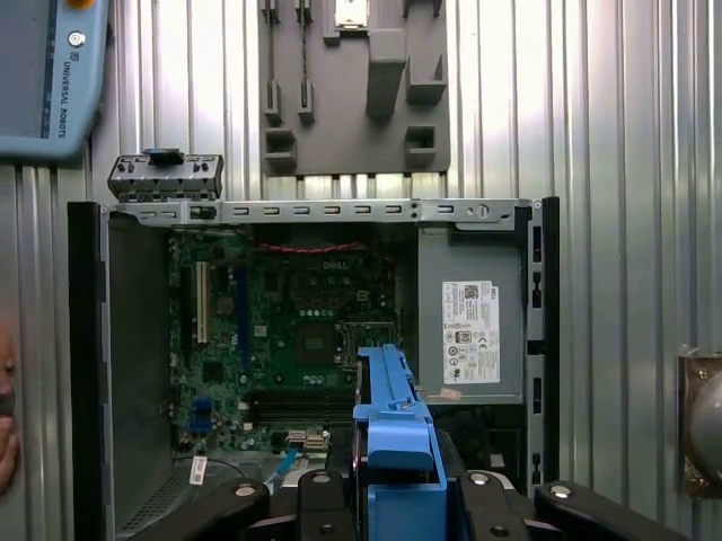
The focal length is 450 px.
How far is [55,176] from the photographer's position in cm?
49.4

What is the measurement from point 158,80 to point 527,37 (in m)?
0.412

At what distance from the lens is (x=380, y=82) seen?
1.283 feet

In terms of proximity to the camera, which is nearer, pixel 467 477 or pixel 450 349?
pixel 467 477

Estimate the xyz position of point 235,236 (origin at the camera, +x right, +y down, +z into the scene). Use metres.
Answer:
(-0.135, -0.043, 0.477)

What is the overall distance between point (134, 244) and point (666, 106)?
0.568 metres

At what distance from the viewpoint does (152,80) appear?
491mm

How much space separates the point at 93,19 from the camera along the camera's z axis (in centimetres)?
45.7

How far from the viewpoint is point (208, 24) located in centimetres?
49.0

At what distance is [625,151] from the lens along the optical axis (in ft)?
1.604

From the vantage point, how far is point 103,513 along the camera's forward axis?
1.085 feet

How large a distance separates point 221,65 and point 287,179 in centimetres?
14.7

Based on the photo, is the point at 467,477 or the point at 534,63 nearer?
the point at 467,477

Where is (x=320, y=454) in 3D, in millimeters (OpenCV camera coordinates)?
(-43, 192, 479)

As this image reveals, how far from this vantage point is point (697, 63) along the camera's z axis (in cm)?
48.9

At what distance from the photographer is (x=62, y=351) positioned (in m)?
0.499

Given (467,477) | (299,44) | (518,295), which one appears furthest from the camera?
(299,44)

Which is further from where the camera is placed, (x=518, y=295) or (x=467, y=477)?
(x=518, y=295)

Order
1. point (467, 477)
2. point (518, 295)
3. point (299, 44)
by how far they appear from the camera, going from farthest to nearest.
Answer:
point (299, 44), point (518, 295), point (467, 477)

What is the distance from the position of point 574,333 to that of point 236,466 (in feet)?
1.307

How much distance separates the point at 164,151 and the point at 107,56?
0.768 ft

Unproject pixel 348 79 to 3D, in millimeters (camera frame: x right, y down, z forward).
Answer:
(-14, -213, 481)

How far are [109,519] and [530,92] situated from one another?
1.842ft
